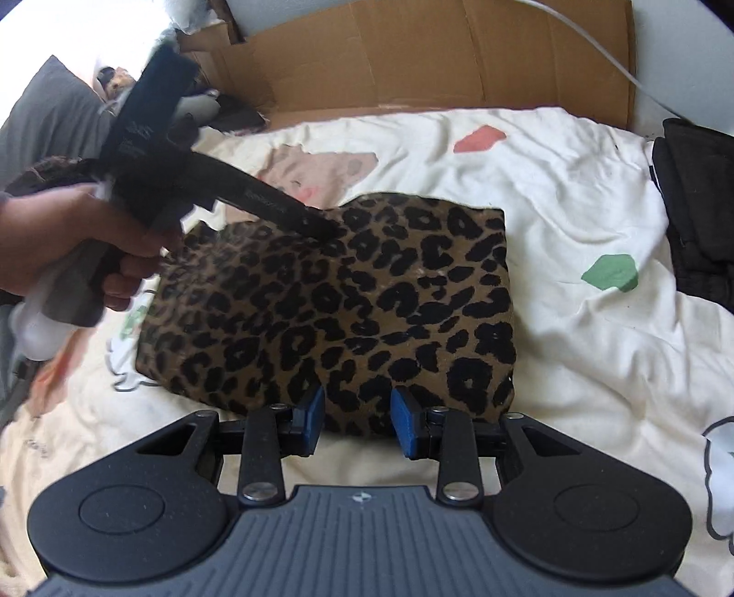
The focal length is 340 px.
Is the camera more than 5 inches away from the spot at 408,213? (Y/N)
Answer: Y
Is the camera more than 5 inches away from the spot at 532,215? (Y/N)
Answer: Y
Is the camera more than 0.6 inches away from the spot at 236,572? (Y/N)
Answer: Y
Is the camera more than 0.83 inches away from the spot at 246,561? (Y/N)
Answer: Y
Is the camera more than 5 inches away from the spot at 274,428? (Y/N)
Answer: N
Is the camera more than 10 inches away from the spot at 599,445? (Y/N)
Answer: N
